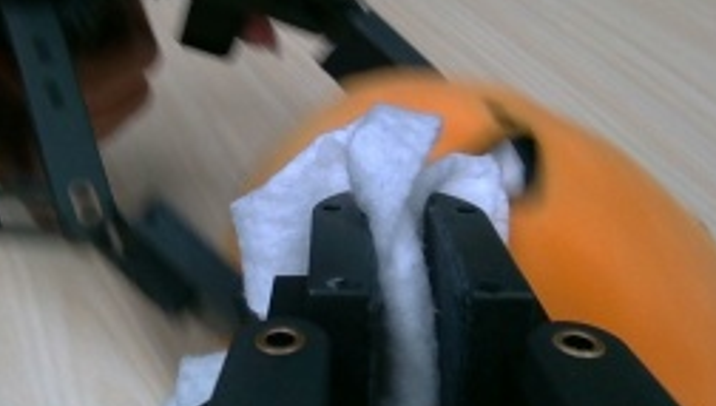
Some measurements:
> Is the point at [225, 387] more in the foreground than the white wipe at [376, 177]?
Yes.
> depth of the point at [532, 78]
Approximately 0.311 m.
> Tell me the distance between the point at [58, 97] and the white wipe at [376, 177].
Approximately 0.074 m.
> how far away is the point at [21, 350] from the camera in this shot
Approximately 0.205 m.
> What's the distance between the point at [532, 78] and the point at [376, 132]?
Approximately 0.230 m.
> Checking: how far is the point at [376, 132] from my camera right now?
Approximately 0.104 m.
